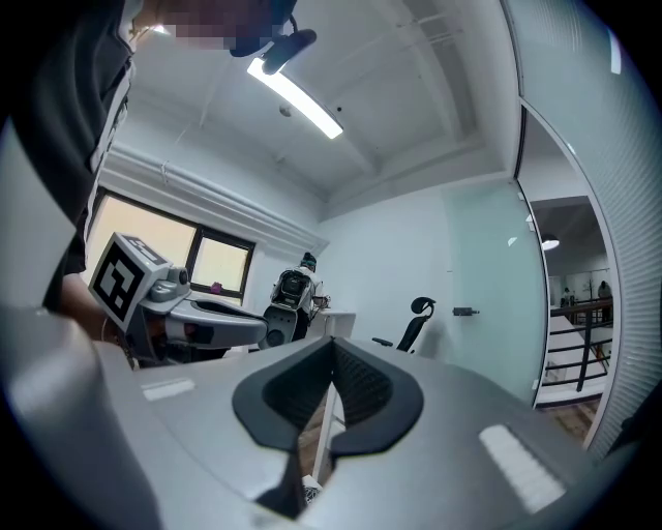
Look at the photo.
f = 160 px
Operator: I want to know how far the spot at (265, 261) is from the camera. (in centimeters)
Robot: 245.4
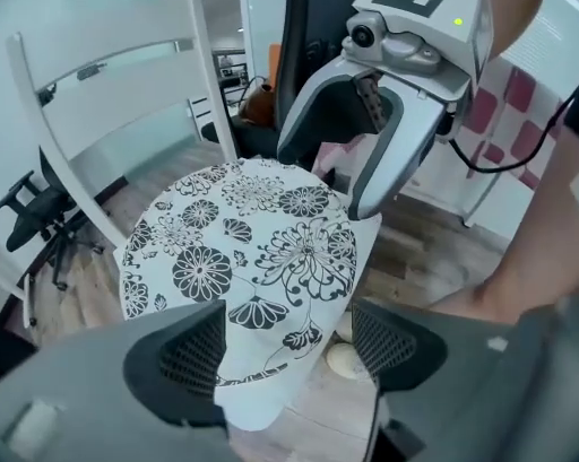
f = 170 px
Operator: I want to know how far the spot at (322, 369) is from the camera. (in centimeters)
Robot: 52.4
